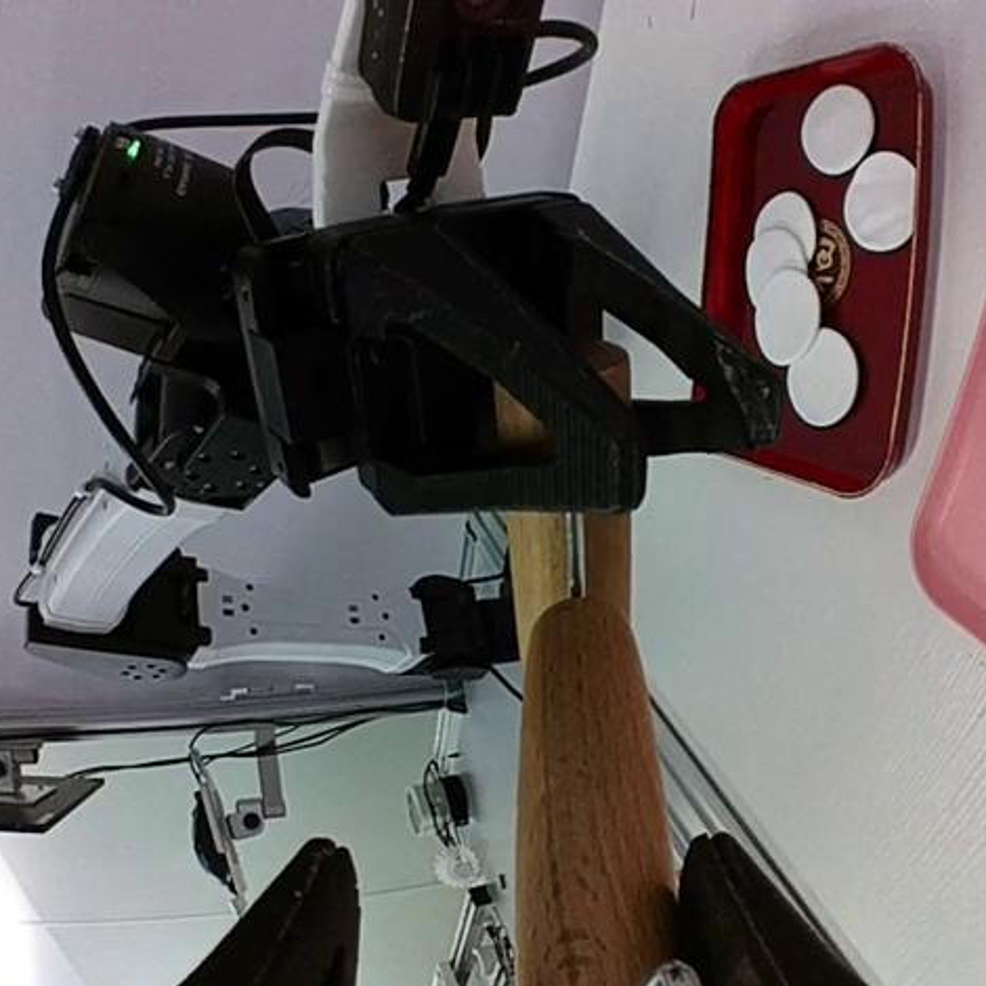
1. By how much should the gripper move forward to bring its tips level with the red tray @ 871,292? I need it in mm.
293
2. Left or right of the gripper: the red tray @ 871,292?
right
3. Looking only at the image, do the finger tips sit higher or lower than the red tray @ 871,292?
lower
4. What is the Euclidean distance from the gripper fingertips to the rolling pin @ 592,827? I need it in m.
0.012
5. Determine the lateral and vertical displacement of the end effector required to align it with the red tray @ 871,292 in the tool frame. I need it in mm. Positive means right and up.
(182, 36)
